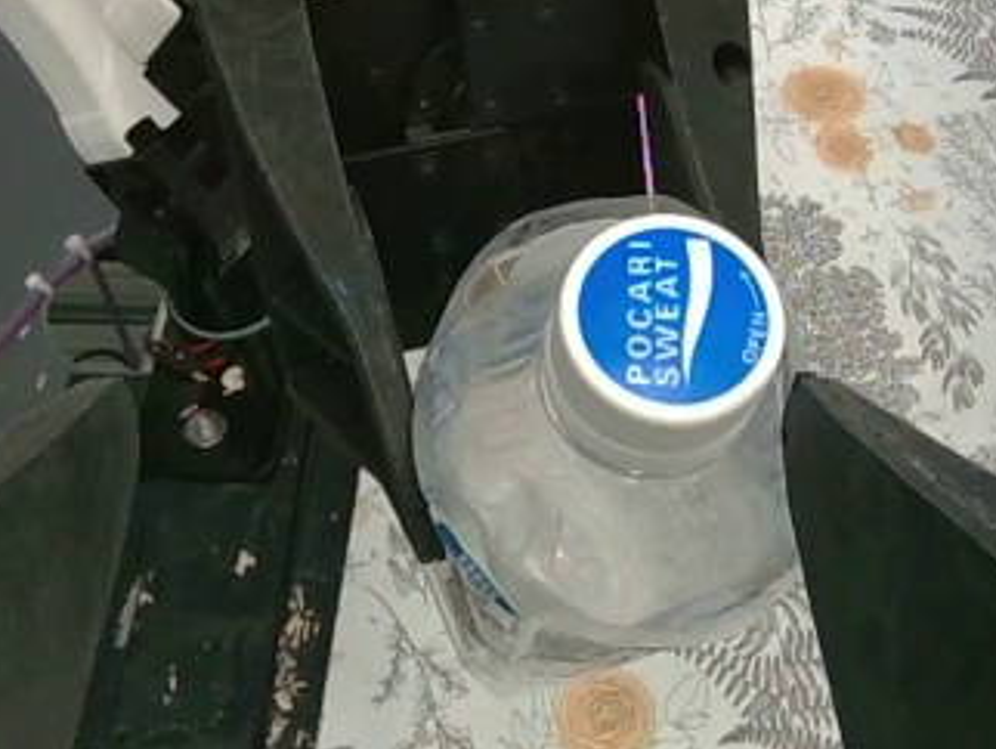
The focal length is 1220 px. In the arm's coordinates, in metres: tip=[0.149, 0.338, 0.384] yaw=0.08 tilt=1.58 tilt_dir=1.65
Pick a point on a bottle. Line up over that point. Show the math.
Bottle: at (604, 366)
Where the gripper would land: (481, 568)
Offset right in the image ≈ 0.018 m
Offset up in the image ≈ 0.005 m
Image right, in the arm's axes = (cos(yaw), sin(yaw)) = (cos(0.08), sin(0.08)) = (0.997, 0.080)
Image up, in the arm's axes = (-sin(yaw), cos(yaw)) = (-0.080, 0.997)
Move = offset right * image right + offset up * image up = 0.018 * (0.997, 0.080) + 0.005 * (-0.080, 0.997) = (0.018, 0.006) m
Target = tip + move = (0.149, 0.338) + (0.018, 0.006) = (0.167, 0.344) m
Distance to move = sqrt(0.018^2 + 0.006^2) = 0.019 m
Lined up already (within 0.02 m)? 0.019 < 0.02, so yes
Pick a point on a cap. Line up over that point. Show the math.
Cap: at (666, 345)
Where the gripper would land: (481, 568)
Offset right in the image ≈ 0.026 m
Offset up in the image ≈ 0.007 m
Image right, in the arm's axes = (cos(yaw), sin(yaw)) = (cos(0.08), sin(0.08)) = (0.997, 0.080)
Image up, in the arm's axes = (-sin(yaw), cos(yaw)) = (-0.080, 0.997)
Move = offset right * image right + offset up * image up = 0.026 * (0.997, 0.080) + 0.007 * (-0.080, 0.997) = (0.025, 0.009) m
Target = tip + move = (0.149, 0.338) + (0.025, 0.009) = (0.174, 0.347) m
Distance to move = sqrt(0.025^2 + 0.009^2) = 0.027 m
Lined up already (within 0.02 m)? 0.027 >= 0.02, so no
